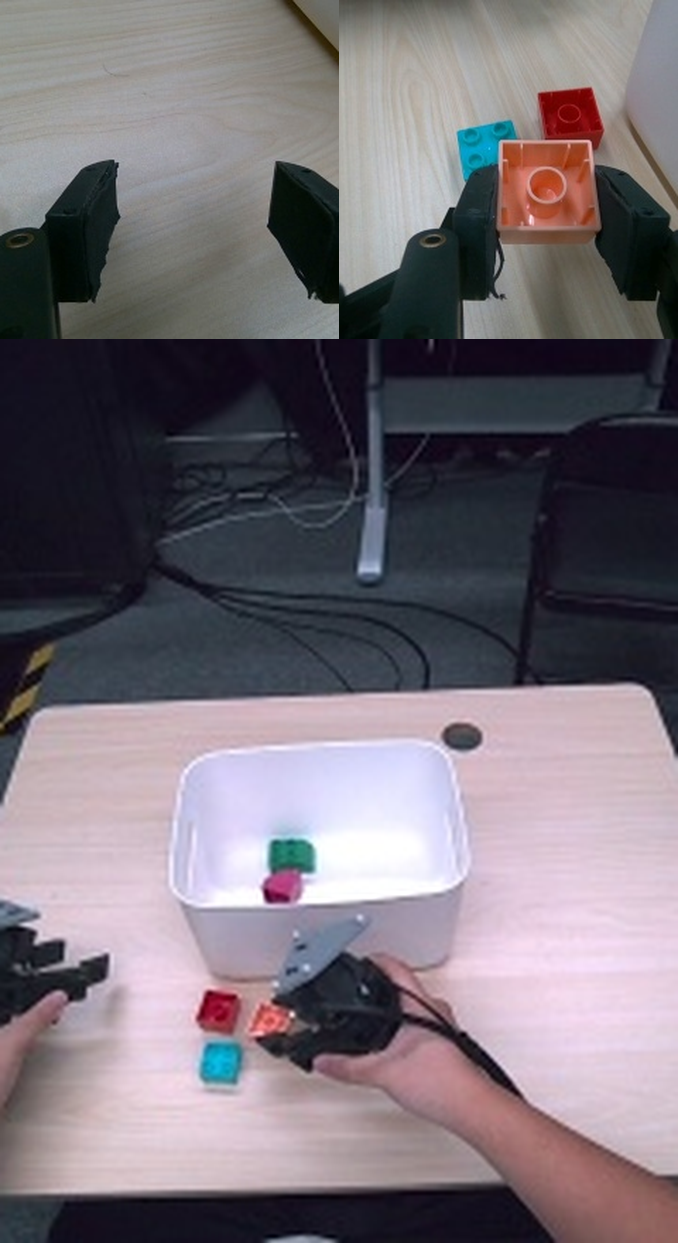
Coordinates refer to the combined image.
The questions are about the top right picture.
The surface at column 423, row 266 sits 6.2 cm from the camera.
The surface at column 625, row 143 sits 18.1 cm from the camera.
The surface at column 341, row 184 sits 18.1 cm from the camera.
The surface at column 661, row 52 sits 12.9 cm from the camera.
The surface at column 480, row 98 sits 20.5 cm from the camera.
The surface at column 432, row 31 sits 24.1 cm from the camera.
